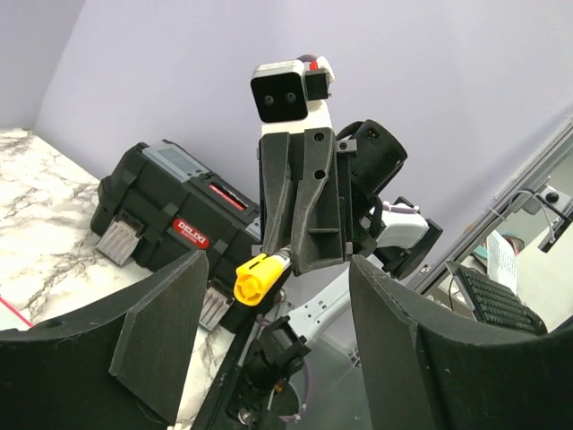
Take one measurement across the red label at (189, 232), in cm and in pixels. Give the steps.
True size ≈ 8.3 cm
Edges: (173, 220), (208, 246)
Apparent size = √((208 - 173)² + (246 - 220)²) = 44 px
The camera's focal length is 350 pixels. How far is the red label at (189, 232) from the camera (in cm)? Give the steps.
Depth = focal length × true size / apparent size = 350 × 8.3 / 44 = 66.0 cm
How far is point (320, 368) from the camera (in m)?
0.821
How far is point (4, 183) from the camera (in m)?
0.686
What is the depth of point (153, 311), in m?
0.097
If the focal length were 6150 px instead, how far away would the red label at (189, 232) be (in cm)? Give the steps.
Depth = focal length × true size / apparent size = 6150 × 8.3 / 44 = 1160.1 cm
